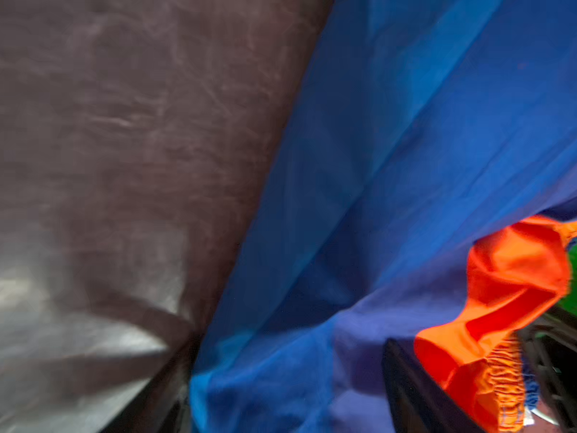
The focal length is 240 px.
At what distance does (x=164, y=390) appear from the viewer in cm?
7.1

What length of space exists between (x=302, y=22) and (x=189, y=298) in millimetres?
96

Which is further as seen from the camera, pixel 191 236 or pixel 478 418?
pixel 478 418

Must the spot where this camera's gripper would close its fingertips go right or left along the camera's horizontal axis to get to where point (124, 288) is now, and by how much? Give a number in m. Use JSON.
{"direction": "left", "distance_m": 0.052}

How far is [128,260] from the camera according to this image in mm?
75

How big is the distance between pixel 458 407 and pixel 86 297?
0.107 meters

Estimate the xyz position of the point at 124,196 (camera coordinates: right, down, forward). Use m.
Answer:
(-0.047, -0.005, 0.069)

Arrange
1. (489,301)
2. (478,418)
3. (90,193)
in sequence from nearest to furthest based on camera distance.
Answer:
(90,193)
(489,301)
(478,418)

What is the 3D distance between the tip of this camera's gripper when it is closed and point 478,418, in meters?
0.181

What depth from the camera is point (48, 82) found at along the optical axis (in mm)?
55

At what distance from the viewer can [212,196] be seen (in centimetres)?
8.2

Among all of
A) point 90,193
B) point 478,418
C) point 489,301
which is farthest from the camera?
point 478,418

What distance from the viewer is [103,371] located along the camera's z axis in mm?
82

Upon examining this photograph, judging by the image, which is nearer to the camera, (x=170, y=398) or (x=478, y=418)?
(x=170, y=398)

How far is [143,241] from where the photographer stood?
75mm

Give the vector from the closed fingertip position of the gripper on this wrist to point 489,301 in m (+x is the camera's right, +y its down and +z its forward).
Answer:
(0.120, -0.003, 0.049)

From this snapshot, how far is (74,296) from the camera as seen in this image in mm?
71

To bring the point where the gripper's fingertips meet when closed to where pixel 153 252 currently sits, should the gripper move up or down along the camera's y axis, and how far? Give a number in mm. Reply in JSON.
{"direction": "up", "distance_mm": 40}

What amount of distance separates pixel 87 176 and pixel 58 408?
7.2cm

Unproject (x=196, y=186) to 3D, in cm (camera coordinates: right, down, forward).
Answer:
(-2.9, -0.9, 7.8)

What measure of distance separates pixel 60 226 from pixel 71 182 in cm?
1.2

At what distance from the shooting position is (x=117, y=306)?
7.8 centimetres

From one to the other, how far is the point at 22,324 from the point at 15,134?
48 millimetres

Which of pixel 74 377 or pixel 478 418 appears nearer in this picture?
pixel 74 377

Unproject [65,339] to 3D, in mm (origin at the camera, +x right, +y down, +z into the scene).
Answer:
(-67, 35, 74)

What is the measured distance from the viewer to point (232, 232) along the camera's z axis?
0.089m
